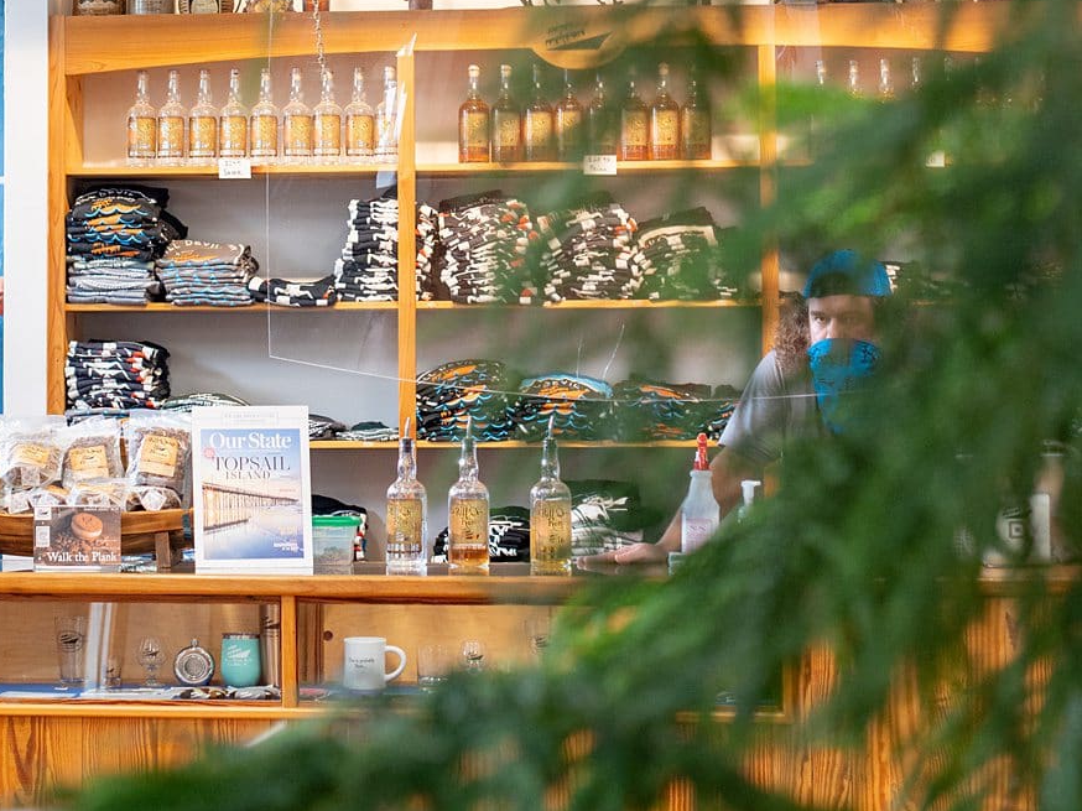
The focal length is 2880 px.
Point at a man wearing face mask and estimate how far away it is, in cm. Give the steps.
Location: (799, 384)
Opposite edges: (638, 561), (884, 268)
Size in pixels = sqrt((884 - 638)^2 + (561 - 268)^2) = 383 px
Physical size: about 62.0 cm
Distance from the camera = focal length * physical size / size in pixels = 2880 * 62.0 / 383 = 466.2 cm
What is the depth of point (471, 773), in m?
4.42
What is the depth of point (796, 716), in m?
4.50
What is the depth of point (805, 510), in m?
4.58
